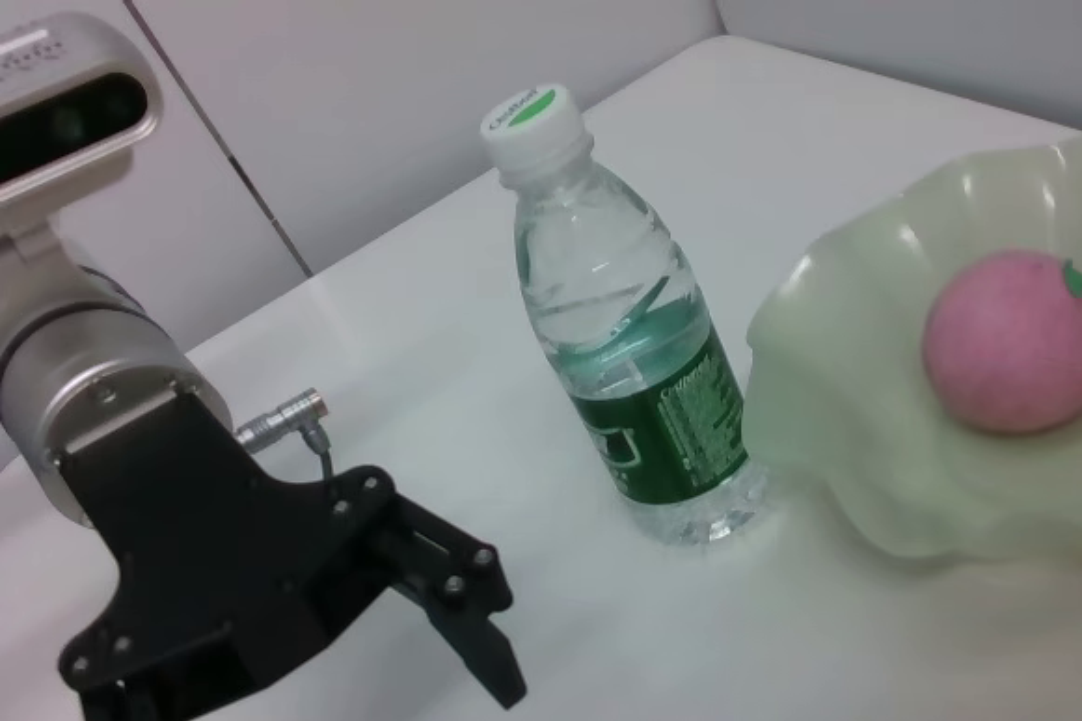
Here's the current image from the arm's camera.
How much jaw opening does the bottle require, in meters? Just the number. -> 0.059
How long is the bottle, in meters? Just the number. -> 0.181
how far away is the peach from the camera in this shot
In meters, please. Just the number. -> 0.380
